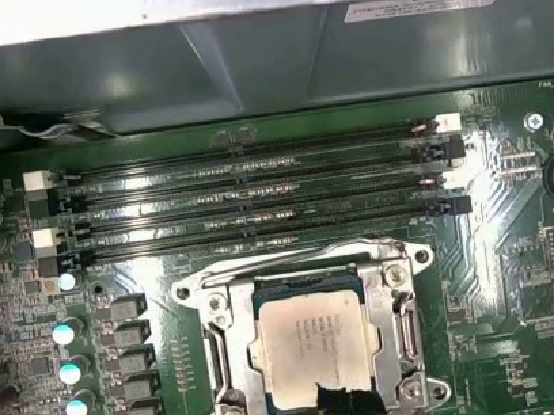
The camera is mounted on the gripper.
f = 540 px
What's the distance to the spot at (279, 50) from the camera position? Tell me briefly.

Roughly 12.3 cm.

Estimate depth: the spot at (223, 372). Tell me briefly.

It's about 21.1 cm away.

From where this photo was taken, how far away is the spot at (378, 379)? Tell me briefly.

20.7 cm from the camera.

Give me the direct distance from the spot at (223, 372) to the spot at (378, 379). Tell me briefly.

About 6.0 cm, straight-line.

